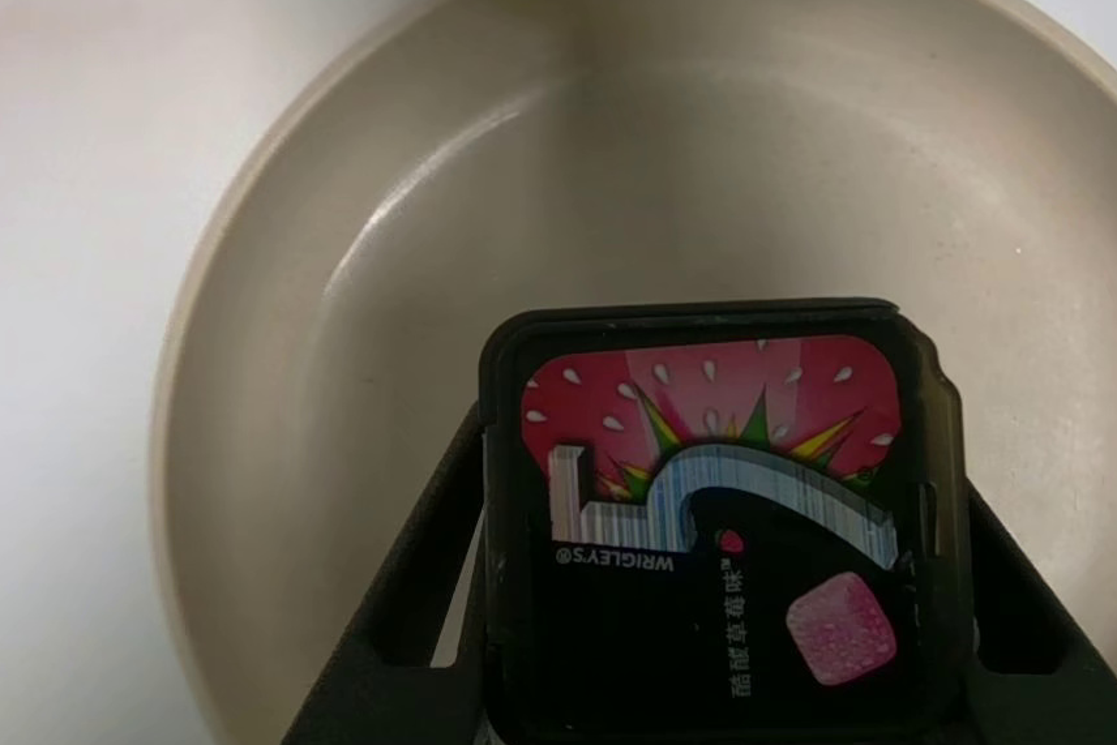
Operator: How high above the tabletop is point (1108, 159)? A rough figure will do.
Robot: 1 inch
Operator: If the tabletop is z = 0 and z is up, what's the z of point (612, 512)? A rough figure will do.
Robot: 4 inches
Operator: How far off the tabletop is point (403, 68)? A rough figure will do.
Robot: 1 inch
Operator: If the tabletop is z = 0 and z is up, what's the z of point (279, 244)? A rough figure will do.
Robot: 1 inch
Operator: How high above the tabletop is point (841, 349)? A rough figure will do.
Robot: 4 inches
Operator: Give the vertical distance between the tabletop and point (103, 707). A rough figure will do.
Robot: 0 inches
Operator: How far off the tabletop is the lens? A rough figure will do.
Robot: 8 inches
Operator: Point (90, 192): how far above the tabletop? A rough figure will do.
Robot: 0 inches
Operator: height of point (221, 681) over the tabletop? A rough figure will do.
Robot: 1 inch
